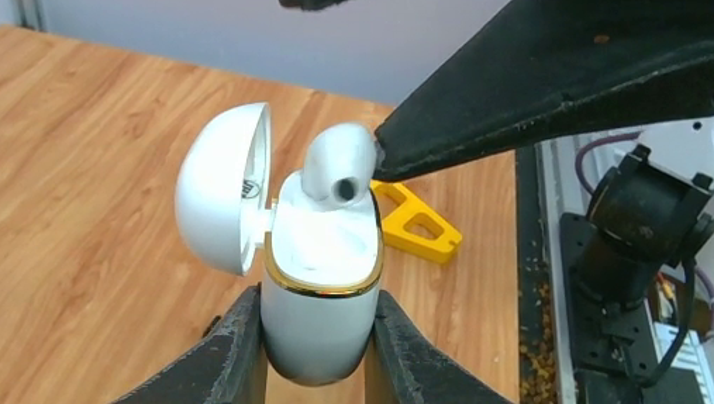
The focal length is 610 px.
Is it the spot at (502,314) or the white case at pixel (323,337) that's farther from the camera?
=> The spot at (502,314)
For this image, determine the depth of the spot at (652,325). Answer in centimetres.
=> Approx. 55.2 centimetres
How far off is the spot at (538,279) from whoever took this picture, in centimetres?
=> Approx. 59.1 centimetres
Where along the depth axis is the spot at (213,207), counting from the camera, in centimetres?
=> Approx. 10.2 centimetres
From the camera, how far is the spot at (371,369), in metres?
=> Approx. 0.122 metres
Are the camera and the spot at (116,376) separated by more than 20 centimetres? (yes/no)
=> Yes
